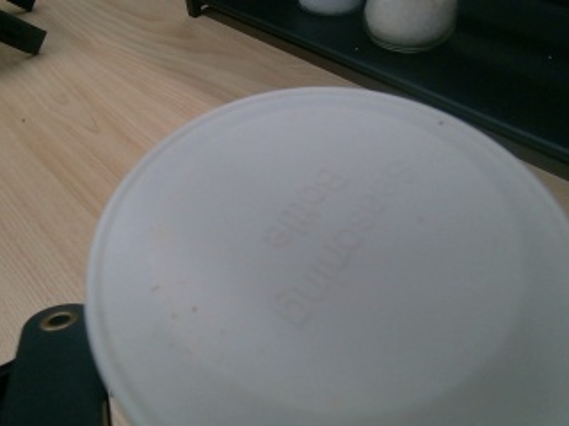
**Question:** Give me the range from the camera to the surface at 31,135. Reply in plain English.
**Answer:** In this image, the depth of the surface at 31,135 is roughly 26.6 cm.

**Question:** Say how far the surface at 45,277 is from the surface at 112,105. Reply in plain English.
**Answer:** The surface at 112,105 lies at a distance from the surface at 45,277 of about 14.7 cm.

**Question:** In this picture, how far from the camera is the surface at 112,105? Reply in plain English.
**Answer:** The camera sees the surface at 112,105 at a depth of 28.6 cm.

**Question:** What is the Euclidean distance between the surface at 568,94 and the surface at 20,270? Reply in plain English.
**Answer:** Measured in 3D, the distance from the surface at 568,94 to the surface at 20,270 is 35.6 cm.

